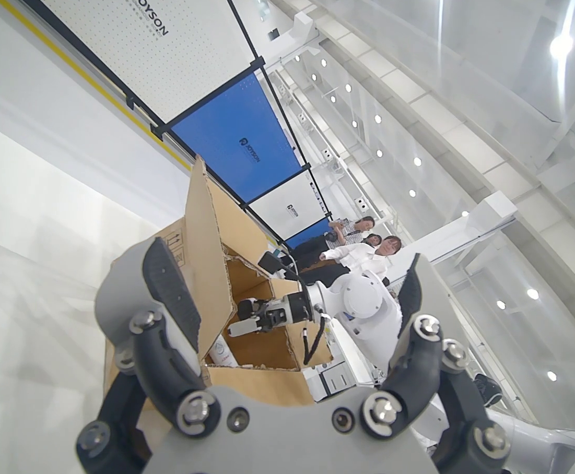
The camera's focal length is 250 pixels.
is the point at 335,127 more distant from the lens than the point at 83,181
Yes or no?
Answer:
yes
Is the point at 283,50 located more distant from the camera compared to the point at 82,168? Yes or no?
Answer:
yes
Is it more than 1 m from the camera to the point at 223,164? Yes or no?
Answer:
yes
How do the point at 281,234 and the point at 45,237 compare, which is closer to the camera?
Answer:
the point at 45,237
